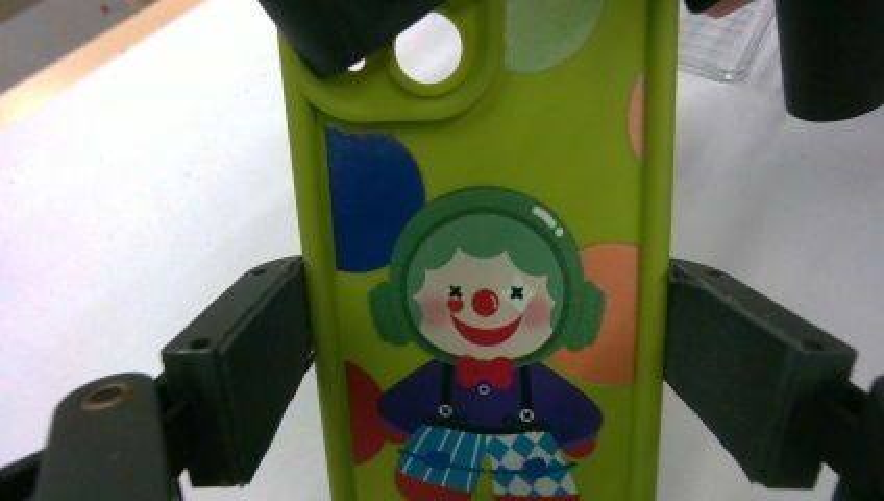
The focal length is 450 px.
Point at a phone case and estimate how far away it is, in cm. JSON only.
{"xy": [482, 142], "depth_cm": 8.7}
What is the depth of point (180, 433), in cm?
6.1
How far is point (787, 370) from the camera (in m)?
0.062
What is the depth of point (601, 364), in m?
0.090
